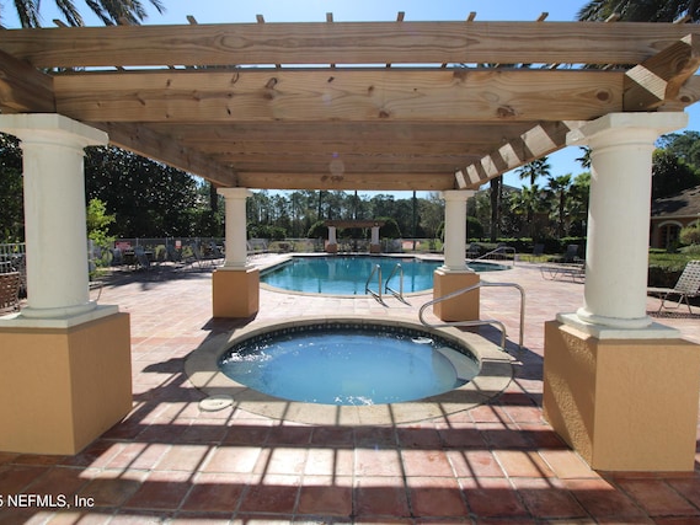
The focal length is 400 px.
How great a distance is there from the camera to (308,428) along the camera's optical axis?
334 cm

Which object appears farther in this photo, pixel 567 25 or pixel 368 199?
pixel 368 199

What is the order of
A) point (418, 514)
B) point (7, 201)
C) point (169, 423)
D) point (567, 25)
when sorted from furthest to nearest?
point (7, 201) → point (169, 423) → point (567, 25) → point (418, 514)

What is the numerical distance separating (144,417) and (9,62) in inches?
115

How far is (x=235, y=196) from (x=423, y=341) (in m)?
4.40

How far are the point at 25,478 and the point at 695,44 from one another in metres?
5.04

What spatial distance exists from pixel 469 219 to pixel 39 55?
93.6ft

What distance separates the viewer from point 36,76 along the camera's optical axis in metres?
2.98

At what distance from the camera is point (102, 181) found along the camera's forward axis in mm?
26787

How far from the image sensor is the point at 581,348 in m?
2.92

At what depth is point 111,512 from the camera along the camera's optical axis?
236cm

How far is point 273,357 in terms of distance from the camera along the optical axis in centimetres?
609

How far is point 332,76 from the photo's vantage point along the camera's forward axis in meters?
2.99

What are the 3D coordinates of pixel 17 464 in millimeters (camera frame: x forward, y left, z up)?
(2841, 2375, -1443)

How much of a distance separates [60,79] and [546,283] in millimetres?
13056

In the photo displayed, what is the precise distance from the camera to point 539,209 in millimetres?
28710

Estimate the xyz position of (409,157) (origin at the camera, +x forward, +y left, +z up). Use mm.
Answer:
(5979, -897, 1584)

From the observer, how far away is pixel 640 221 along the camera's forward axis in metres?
2.87

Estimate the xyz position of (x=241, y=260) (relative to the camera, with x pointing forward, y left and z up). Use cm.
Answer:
(787, 215, 5)

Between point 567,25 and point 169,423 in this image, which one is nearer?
point 567,25

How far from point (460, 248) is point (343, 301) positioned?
3.27 m

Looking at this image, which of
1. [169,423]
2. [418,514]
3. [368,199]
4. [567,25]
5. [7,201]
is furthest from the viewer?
[368,199]
